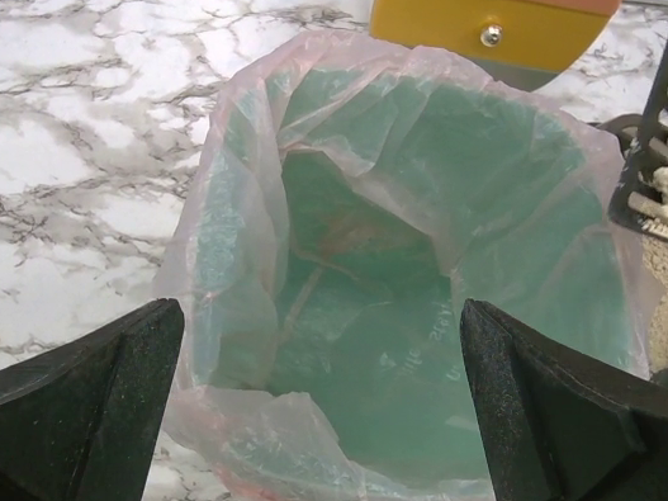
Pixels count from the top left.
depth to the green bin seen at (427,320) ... 17 in
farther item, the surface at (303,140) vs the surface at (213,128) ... The surface at (303,140)
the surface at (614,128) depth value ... 20 in
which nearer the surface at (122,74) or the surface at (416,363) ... The surface at (416,363)
